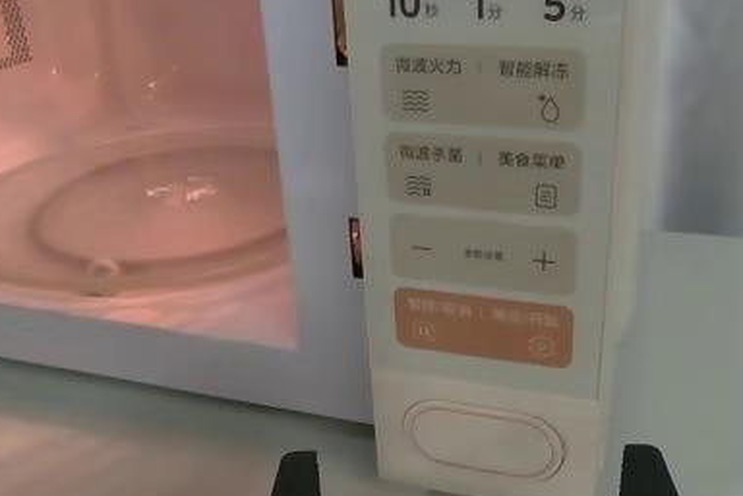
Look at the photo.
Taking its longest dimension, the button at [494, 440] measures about 5.6 cm.
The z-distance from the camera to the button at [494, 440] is 26.5 cm.
